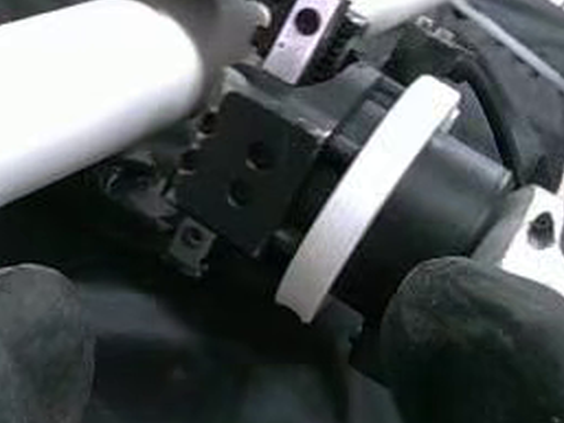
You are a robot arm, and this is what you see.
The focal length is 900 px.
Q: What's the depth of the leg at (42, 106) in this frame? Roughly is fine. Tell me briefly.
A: It's 16cm away.
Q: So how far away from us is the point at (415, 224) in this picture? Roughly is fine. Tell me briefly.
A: The camera is 19cm from the point at (415, 224).
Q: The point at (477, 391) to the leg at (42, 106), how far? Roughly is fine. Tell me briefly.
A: Straight line: 11cm.
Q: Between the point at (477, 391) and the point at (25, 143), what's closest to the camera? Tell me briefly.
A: Going with the point at (477, 391).
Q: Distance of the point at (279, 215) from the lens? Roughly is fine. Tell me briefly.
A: Close to 19cm.
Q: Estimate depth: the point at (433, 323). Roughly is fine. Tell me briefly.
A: Around 9cm.
